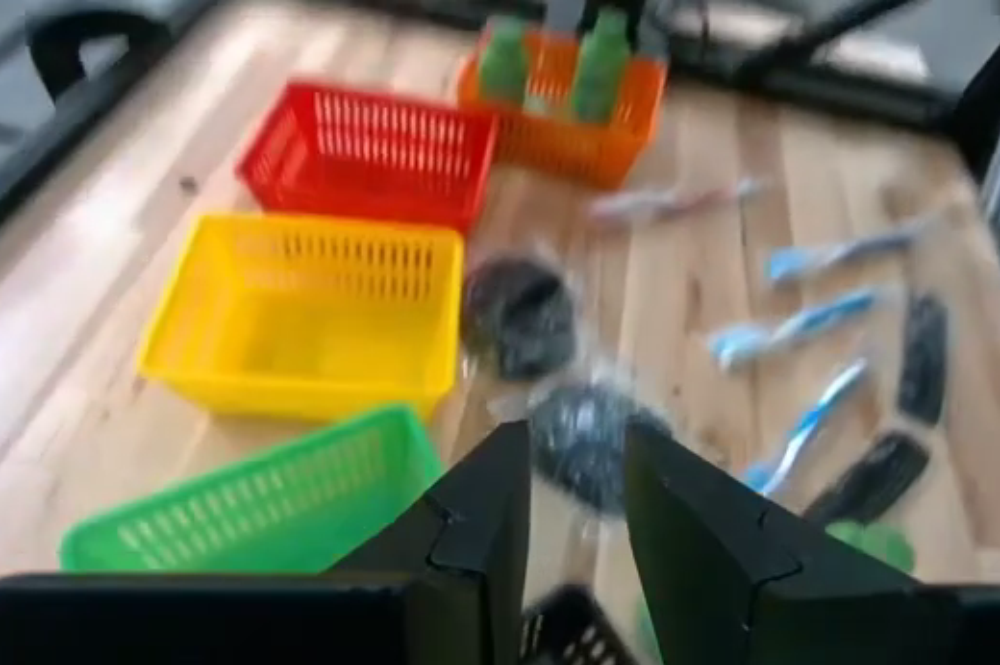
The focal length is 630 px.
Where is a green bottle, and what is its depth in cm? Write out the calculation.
Location: (502, 60)
Opposite edges: (482, 57), (527, 64)
Size in the image = sqrt((527 - 482)**2 + (64 - 57)**2) = 46 px
Physical size ~ 3.3 cm
Distance = focal length * physical size / size in the image = 630 * 3.3 / 46 = 45.2 cm
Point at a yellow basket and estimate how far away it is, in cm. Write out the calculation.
Location: (306, 325)
Opposite edges: (293, 416), (309, 218)
Size in the image = sqrt((309 - 293)**2 + (416 - 218)**2) = 199 px
Physical size ~ 11.4 cm
Distance = focal length * physical size / size in the image = 630 * 11.4 / 199 = 36.1 cm
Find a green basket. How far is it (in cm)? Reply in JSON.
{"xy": [283, 510], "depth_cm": 30.6}
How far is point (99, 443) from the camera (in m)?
0.327
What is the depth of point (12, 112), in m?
1.673
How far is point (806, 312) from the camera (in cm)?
44.9
